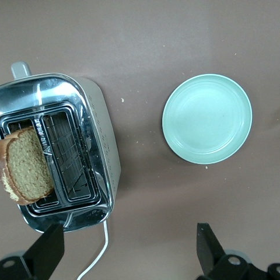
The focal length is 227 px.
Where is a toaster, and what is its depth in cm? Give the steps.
Position in the image: (97, 134)
Endpoints: (35, 75), (79, 228)
Apparent span = √((79 - 35)² + (228 - 75)²) = 159 px
Actual span ≈ 24.5 cm
Distance = focal length × actual span / apparent span = 227 × 24.5 / 159 = 35.0 cm
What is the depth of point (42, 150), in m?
0.335
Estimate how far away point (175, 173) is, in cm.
54.8
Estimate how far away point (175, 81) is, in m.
0.496
